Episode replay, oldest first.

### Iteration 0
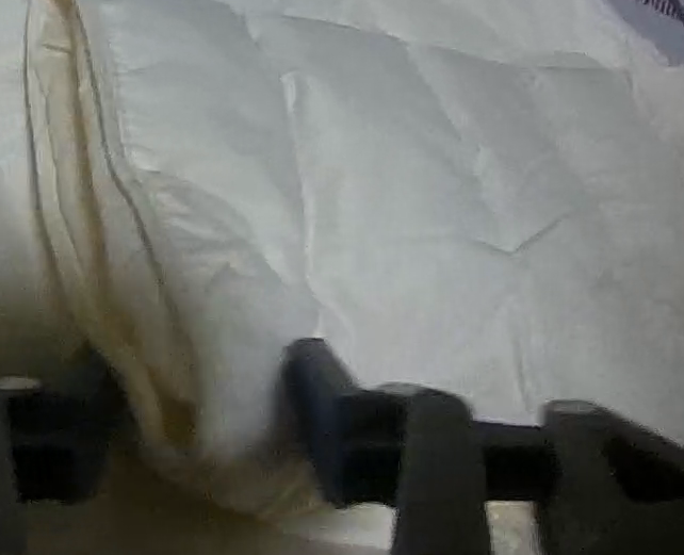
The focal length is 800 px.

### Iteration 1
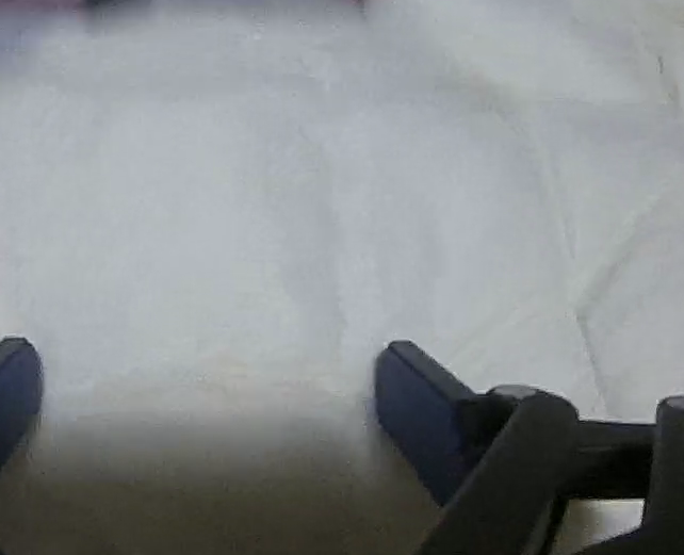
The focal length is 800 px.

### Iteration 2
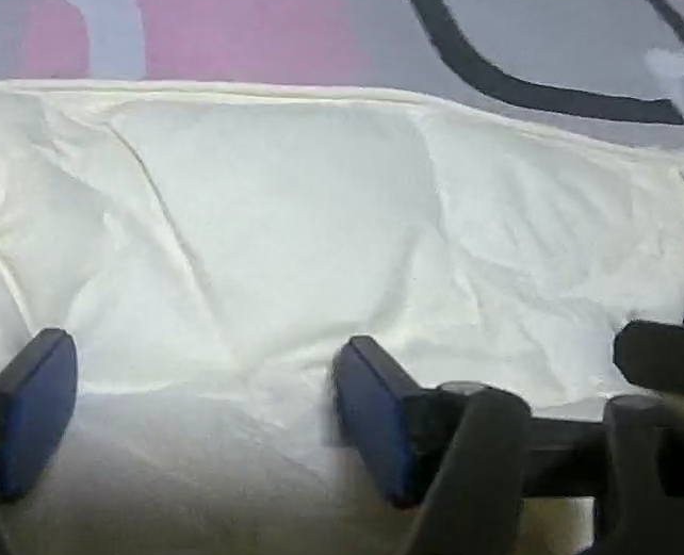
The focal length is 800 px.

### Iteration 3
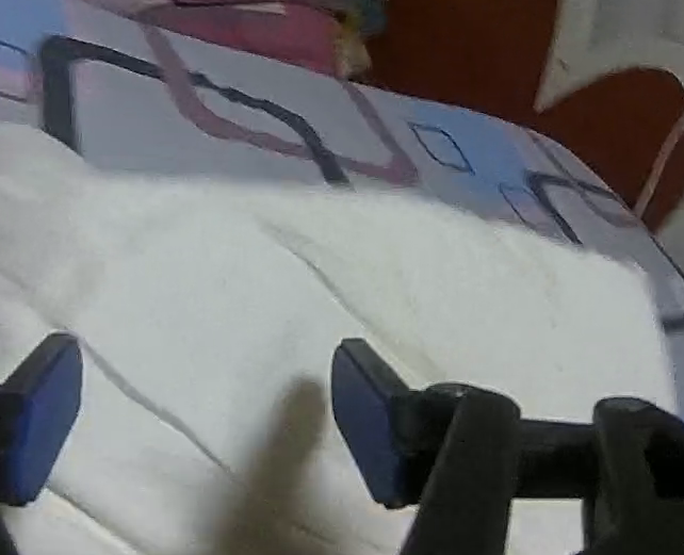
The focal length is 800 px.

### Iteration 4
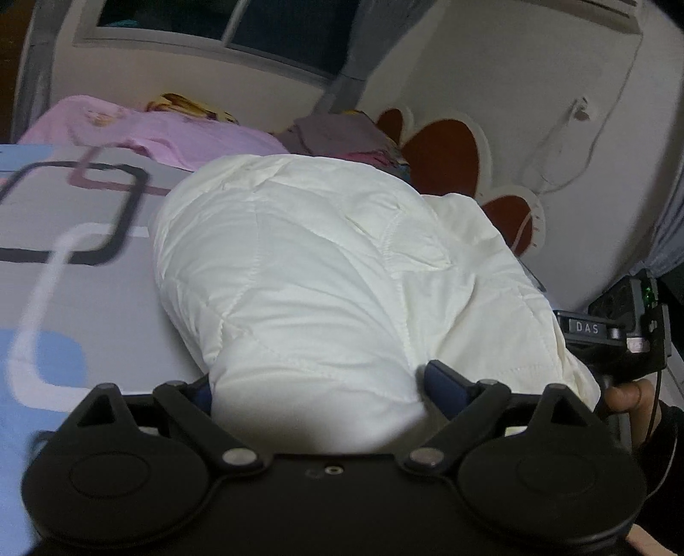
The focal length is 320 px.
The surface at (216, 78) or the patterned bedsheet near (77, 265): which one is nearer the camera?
The patterned bedsheet near (77, 265)
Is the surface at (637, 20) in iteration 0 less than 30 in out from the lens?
Yes
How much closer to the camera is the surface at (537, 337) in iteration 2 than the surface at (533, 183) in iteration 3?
27.7 in
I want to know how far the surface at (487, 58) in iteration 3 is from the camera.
60.0 in
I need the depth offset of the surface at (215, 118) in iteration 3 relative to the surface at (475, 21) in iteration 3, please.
-37.3 in
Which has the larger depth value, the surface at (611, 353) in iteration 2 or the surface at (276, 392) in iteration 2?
The surface at (611, 353) in iteration 2
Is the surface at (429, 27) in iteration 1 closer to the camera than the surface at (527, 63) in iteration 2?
Yes
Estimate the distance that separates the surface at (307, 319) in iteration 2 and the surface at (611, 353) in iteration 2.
3.5 in
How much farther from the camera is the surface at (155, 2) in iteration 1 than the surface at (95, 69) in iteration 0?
5.7 in
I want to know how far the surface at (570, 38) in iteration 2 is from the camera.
18.0 in
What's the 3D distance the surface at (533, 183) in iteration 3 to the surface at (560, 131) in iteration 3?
21.2 in
